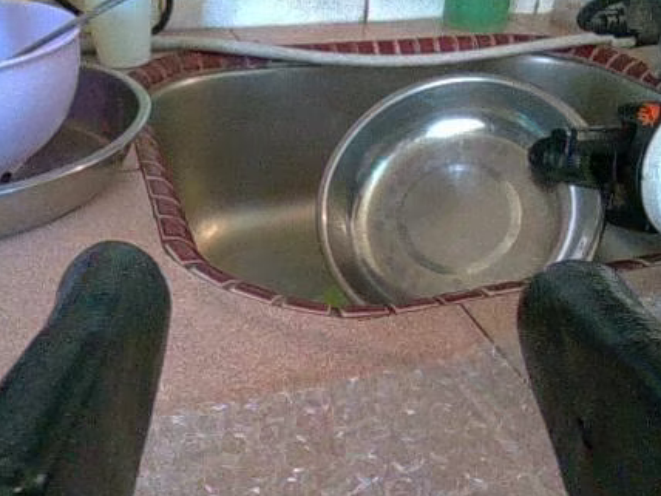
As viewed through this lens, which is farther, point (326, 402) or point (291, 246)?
point (291, 246)

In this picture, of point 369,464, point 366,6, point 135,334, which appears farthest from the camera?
point 366,6

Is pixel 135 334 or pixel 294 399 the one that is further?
pixel 294 399

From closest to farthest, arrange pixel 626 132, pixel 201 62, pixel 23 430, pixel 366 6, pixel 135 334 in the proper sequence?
1. pixel 23 430
2. pixel 135 334
3. pixel 626 132
4. pixel 201 62
5. pixel 366 6

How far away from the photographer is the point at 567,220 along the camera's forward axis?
35.2 cm

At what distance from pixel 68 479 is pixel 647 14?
0.29 meters

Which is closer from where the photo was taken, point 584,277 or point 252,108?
point 584,277

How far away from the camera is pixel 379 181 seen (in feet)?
1.33

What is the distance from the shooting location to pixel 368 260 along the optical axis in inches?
15.35

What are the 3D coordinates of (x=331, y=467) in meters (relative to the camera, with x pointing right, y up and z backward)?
(0.000, -0.060, -0.167)

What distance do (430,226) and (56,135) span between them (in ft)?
0.73

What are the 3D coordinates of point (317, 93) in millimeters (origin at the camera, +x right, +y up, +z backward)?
(-12, 127, -519)

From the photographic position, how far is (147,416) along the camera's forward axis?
8.7 cm

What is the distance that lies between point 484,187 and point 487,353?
19.6cm

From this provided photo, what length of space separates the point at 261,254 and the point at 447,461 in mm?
367

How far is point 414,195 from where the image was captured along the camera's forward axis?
0.40 metres

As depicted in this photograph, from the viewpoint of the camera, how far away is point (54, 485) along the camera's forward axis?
0.188ft

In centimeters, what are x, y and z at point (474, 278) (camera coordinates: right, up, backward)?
(8.5, -1.9, -37.3)

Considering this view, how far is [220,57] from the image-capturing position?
493 mm

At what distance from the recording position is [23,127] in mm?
260

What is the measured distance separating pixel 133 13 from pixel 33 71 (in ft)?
0.64

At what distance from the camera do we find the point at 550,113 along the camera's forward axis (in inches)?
14.96

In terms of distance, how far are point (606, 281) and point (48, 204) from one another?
226 mm
